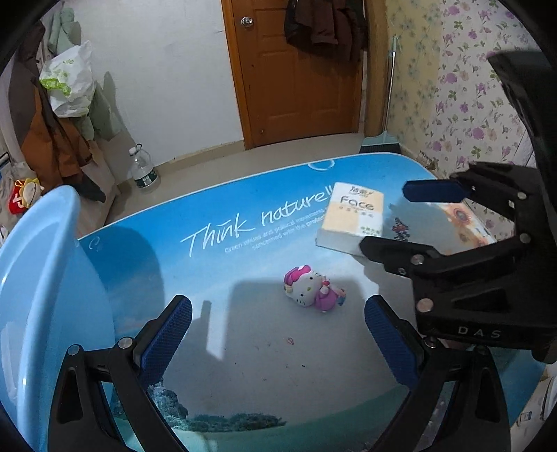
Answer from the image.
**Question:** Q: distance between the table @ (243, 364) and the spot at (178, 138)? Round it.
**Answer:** Looks like 143 centimetres.

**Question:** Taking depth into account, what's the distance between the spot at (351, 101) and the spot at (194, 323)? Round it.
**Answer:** Straight line: 167 centimetres.

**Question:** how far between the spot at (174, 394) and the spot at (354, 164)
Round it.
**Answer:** I get 29 centimetres.

